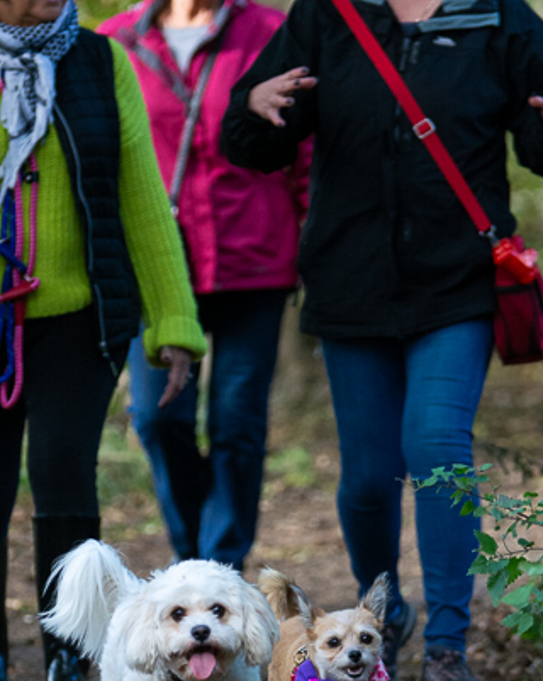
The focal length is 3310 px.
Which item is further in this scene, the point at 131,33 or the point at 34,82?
the point at 131,33

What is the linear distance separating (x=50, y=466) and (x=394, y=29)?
1822mm

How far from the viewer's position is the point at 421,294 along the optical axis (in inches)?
418

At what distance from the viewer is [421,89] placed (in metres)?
10.6

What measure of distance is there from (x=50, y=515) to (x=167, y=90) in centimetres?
240

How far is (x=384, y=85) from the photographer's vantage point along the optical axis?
10.7m

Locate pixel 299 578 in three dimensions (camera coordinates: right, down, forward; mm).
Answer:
(137, 1161, 16185)

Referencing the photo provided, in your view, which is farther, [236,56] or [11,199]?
[236,56]

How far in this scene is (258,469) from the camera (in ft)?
40.8

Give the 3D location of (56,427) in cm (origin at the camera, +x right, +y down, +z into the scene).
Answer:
(-67, 27, 1037)

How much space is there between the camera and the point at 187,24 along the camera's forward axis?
12540 mm

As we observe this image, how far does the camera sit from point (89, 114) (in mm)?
10455

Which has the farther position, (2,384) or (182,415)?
(182,415)

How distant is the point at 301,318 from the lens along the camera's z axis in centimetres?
1102

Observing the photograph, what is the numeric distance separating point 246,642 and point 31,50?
301 cm

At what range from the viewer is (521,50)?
10.7 metres

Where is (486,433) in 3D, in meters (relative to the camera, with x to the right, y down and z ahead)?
(1.55, 0.67, 23.99)

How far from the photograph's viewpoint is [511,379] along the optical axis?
32.0m

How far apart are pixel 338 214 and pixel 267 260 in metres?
1.19

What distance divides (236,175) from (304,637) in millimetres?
3254

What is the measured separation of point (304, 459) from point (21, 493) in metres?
2.39
